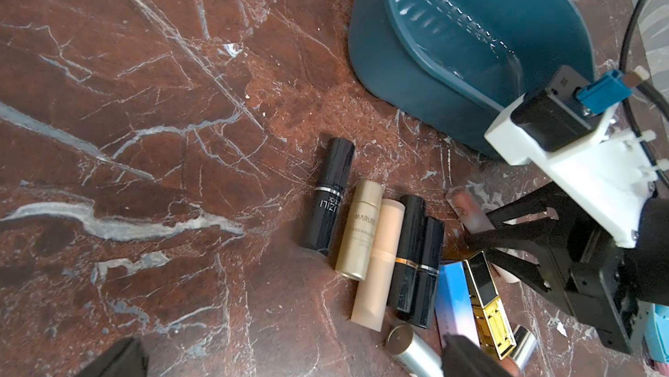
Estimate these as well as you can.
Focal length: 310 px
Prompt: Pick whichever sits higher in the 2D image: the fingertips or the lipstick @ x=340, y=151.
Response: The lipstick @ x=340, y=151 is higher in the 2D image.

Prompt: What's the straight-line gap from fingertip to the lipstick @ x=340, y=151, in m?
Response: Around 0.139 m, I'd say.

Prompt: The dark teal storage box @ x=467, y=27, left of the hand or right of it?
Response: The dark teal storage box @ x=467, y=27? right.

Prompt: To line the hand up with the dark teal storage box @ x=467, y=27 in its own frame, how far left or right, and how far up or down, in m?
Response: Move the gripper 0.189 m right and 0.075 m up.

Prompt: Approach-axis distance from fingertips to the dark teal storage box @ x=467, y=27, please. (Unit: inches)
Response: The dark teal storage box @ x=467, y=27: 11.7 in.

